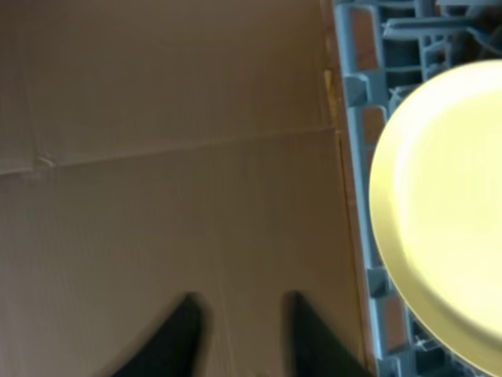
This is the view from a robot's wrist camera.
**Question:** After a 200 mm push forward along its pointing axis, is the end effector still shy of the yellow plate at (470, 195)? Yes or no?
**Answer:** No

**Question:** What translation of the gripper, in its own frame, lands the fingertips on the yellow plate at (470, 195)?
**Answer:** 154 mm to the right, 30 mm down, 129 mm forward

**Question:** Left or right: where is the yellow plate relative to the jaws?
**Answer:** right

